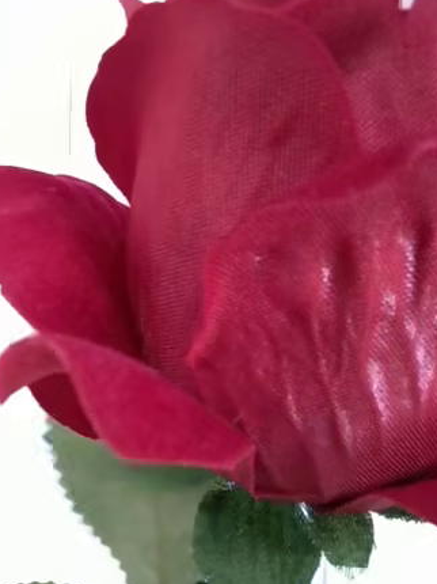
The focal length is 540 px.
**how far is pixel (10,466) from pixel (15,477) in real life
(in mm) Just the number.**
4

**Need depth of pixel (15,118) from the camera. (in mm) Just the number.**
172

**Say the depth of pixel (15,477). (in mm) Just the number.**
171

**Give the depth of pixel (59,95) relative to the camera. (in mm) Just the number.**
176

